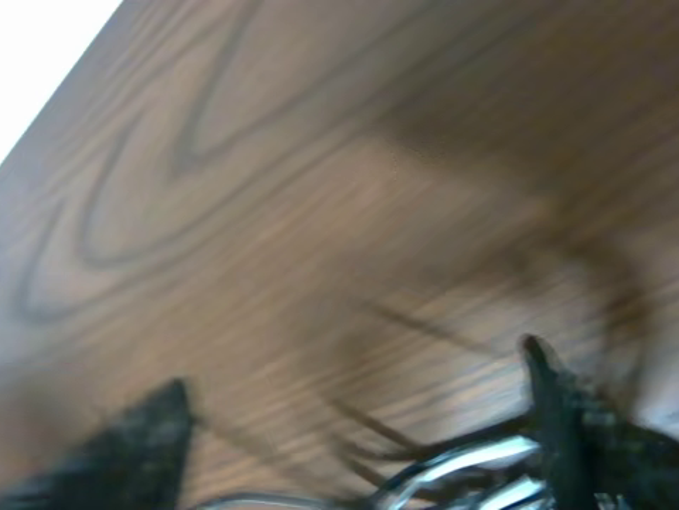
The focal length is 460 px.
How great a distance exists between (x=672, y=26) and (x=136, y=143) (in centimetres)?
25.4

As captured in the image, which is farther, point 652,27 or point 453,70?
point 453,70

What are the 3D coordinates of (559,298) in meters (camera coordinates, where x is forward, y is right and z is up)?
(0.162, 0.079, -0.015)

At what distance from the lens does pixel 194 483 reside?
260mm

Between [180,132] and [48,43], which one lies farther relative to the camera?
[48,43]

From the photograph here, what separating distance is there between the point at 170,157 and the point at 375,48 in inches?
5.06

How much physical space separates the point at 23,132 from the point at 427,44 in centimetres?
29.1

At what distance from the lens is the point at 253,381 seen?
23.4 centimetres

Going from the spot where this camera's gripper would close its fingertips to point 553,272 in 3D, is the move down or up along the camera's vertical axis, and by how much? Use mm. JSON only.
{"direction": "up", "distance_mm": 28}

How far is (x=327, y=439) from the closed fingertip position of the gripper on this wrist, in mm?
131

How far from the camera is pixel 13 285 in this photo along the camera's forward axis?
0.341 meters

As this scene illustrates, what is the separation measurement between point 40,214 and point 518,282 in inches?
12.28

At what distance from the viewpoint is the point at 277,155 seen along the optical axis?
0.714ft

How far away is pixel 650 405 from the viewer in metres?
0.150

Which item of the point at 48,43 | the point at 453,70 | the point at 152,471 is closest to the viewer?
the point at 152,471

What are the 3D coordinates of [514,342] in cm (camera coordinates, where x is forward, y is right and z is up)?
(17.1, 6.6, -3.3)

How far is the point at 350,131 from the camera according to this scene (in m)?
0.198

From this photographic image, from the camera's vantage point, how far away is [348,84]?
0.197m

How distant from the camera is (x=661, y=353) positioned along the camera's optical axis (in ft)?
0.484

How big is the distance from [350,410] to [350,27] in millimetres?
167

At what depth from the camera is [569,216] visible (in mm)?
159

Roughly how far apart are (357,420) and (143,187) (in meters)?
0.174

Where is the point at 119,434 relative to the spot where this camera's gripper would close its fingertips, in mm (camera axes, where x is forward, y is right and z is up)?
(-23, -36, 7)

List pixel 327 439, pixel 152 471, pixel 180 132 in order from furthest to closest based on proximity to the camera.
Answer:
pixel 180 132 > pixel 327 439 > pixel 152 471

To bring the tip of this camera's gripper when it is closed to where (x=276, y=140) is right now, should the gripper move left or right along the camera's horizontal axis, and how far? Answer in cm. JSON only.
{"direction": "left", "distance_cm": 3.2}

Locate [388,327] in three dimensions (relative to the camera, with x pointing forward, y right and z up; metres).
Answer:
(0.196, 0.021, -0.031)

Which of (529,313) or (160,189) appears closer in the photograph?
(529,313)
